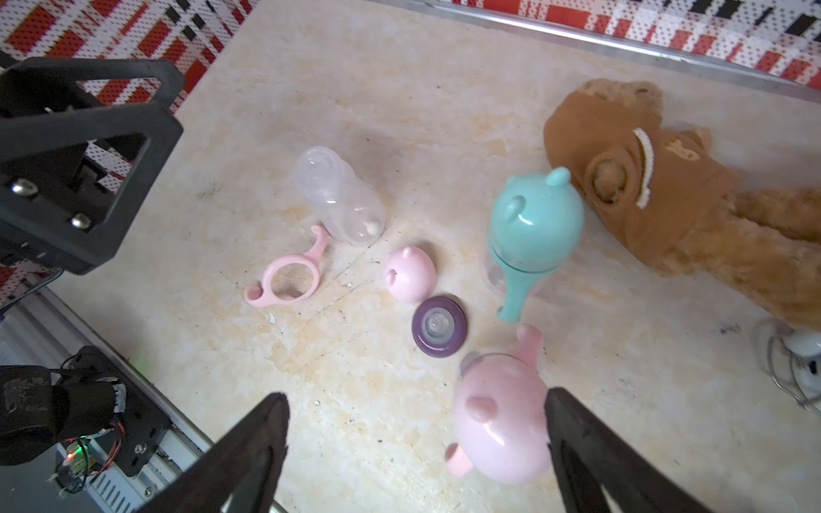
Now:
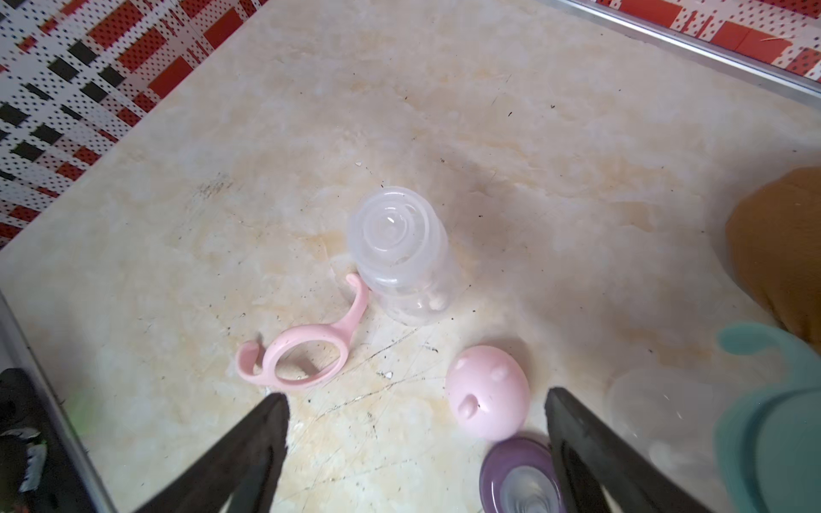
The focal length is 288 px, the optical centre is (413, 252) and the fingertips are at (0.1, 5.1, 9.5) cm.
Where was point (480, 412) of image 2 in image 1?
[399, 279]
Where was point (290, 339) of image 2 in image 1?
[277, 264]
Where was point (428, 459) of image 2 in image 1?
[381, 327]
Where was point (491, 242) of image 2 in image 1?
[406, 186]
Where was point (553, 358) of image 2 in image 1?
[451, 248]
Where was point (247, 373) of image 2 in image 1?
[253, 299]
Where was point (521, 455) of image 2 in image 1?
[433, 303]
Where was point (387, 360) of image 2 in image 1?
[347, 276]
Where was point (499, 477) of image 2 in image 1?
[420, 319]
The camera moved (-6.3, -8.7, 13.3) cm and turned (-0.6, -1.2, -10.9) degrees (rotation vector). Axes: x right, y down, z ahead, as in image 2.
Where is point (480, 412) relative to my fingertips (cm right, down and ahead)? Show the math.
In image 1: (399, 279)
Lens distortion: small
Without the rotation = (399, 279) rotated by (0.6, 1.2, 10.9) degrees = (400, 273)
Shift in y = 273 - 412 = -139 px
Pixels from centre = 273 - 252 = 21 px
Depth = (focal length * move down - pixels from centre * move ahead) / shift = (288 * (-8.7) - 21 * 13.3) / (-139) = (-2505.6 - 279.3) / (-139) = -2784.9 / (-139) = 20.0 cm
Right of the camera: about 4.7 cm
Down from the camera: about 10.3 cm
From the fingertips = (right, down, depth) - fingertips = (4.7, 10.3, 20.0) - (0.1, 5.1, 9.5) = (4.6, 5.2, 10.5) cm
Is that point where the fingertips would close? no
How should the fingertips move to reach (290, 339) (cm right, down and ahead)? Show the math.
In image 1: (277, 264)
Lens distortion: small
Without the rotation = (277, 264) rotated by (0.6, 1.2, 10.9) degrees = (285, 236)
Shift in y = 236 - 339 = -103 px
Pixels from centre = 236 - 252 = -16 px
Depth = (focal length * move down - pixels from centre * move ahead) / shift = (288 * (-8.7) - (-16) * 13.3) / (-103) = (-2505.6 - (-212.8)) / (-103) = -2292.8 / (-103) = 22.3 cm
Right of the camera: about -9.5 cm
Down from the camera: about 6.3 cm
From the fingertips = (right, down, depth) - fingertips = (-9.5, 6.3, 22.3) - (0.1, 5.1, 9.5) = (-9.6, 1.2, 12.8) cm
Is that point where the fingertips would close? no
